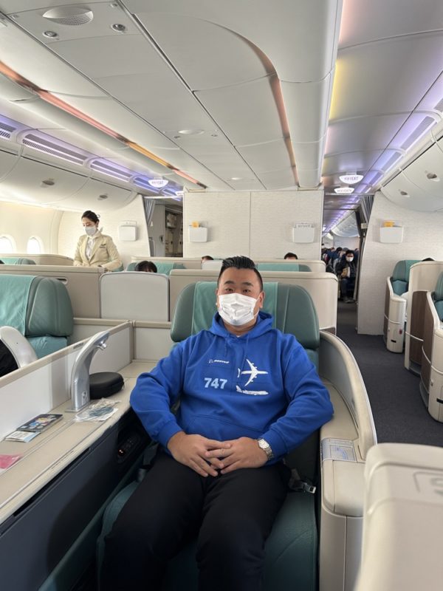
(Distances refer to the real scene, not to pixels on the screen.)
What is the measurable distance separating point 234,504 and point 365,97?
11.7 feet

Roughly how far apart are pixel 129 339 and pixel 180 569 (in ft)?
5.19

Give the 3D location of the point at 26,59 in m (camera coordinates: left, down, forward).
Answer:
(1.33, -1.61, 2.76)

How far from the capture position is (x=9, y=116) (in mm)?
4957

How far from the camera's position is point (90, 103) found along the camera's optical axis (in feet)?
11.8

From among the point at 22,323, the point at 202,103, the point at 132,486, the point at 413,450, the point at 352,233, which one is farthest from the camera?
the point at 352,233

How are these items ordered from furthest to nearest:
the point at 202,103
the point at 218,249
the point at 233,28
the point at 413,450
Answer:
the point at 218,249 → the point at 202,103 → the point at 233,28 → the point at 413,450

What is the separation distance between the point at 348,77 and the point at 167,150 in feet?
8.78

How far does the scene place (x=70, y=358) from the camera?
1.97 meters

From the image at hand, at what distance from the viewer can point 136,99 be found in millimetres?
3430

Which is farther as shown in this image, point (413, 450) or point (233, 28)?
point (233, 28)

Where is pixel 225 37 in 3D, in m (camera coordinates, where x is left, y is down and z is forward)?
(-0.02, -1.49, 2.34)

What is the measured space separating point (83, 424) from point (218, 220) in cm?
748

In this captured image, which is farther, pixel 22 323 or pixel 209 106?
pixel 209 106

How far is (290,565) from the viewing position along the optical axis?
1412 millimetres

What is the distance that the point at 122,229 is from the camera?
33.4ft

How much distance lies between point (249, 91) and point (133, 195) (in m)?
7.28

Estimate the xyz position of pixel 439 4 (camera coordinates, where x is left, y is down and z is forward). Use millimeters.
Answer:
(-1189, -1588, 2209)

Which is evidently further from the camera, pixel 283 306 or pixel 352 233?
pixel 352 233

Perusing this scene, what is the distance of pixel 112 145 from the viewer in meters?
5.34

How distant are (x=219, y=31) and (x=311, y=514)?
2.46m

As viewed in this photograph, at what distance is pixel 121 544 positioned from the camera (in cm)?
138

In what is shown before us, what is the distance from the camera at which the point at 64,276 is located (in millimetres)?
3146
